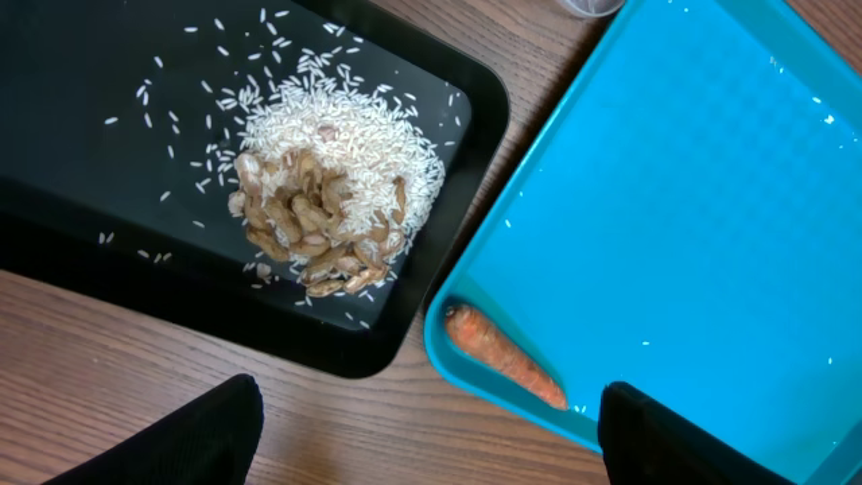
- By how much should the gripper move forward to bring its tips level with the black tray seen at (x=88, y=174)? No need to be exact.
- 6 inches
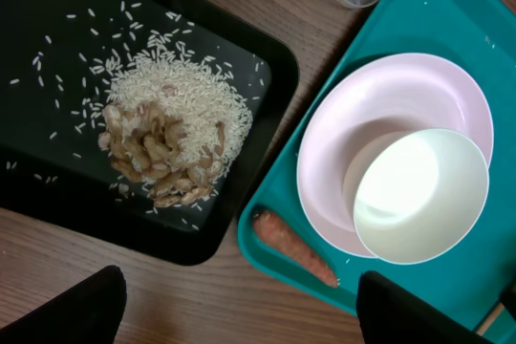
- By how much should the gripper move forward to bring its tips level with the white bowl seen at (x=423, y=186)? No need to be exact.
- 7 inches
